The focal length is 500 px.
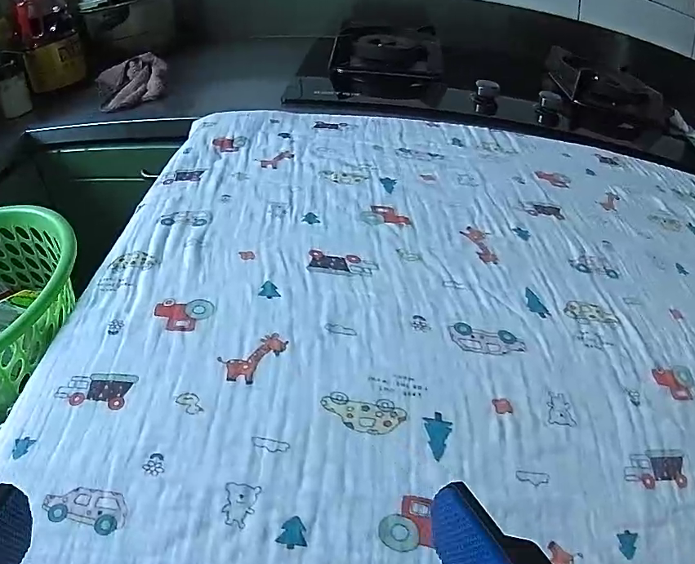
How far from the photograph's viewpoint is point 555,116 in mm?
739

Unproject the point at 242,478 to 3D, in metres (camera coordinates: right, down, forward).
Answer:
(-0.055, 0.108, 0.257)

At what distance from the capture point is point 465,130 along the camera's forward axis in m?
0.624

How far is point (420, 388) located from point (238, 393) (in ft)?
0.377

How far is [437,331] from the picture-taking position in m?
0.350

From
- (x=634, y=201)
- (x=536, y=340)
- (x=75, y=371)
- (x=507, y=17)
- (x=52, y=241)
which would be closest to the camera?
(x=75, y=371)

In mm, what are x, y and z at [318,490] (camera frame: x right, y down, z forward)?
(-12, 112, 256)

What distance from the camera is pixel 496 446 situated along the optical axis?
0.924ft

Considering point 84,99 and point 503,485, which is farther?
point 84,99

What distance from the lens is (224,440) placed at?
0.275m

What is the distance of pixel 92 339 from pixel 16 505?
0.889ft

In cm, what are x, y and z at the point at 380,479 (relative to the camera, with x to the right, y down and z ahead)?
(2.1, 10.7, 26.3)

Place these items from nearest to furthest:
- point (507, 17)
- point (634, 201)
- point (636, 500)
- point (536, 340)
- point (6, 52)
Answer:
point (636, 500) → point (536, 340) → point (634, 201) → point (6, 52) → point (507, 17)

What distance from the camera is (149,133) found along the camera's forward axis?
0.702 meters

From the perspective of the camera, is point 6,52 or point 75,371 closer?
point 75,371

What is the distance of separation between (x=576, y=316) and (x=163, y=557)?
33.5cm

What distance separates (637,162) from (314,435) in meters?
0.606

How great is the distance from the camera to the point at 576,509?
9.85 inches

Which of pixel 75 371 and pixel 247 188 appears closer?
pixel 75 371

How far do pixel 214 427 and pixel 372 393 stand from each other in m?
0.100

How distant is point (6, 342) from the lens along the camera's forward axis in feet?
1.009

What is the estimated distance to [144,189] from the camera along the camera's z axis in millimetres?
771

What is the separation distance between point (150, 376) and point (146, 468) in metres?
0.070
